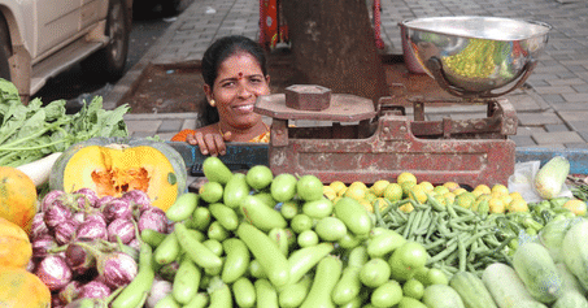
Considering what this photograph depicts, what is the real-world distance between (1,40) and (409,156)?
11.4ft

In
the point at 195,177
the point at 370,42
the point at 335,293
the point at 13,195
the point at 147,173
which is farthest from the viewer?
the point at 370,42

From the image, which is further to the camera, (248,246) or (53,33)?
(53,33)

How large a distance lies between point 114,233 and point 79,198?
8.5 inches

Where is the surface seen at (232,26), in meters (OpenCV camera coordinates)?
(-0.75, -1.58, 10.45)

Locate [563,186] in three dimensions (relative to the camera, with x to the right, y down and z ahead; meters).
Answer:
(0.98, 0.12, 2.98)

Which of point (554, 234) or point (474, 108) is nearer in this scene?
point (554, 234)

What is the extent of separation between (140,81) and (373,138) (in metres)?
5.19

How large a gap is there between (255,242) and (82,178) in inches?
43.2

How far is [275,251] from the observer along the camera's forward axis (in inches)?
74.2

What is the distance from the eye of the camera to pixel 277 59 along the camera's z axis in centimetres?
848

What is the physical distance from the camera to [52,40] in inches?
250

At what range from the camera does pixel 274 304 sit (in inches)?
72.3

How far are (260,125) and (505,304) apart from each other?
2.29 metres

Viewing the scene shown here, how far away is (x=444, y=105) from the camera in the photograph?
21.2 feet

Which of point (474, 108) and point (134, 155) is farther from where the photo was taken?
point (474, 108)

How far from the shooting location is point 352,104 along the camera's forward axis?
3.00 meters

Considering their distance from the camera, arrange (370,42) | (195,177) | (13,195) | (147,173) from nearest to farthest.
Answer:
(13,195) → (147,173) → (195,177) → (370,42)

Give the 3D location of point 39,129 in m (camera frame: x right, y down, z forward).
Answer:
(-0.94, -0.09, 3.21)

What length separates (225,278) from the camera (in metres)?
1.90

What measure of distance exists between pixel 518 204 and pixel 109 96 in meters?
5.11

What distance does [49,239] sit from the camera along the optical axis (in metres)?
2.27

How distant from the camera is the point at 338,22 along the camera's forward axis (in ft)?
17.6
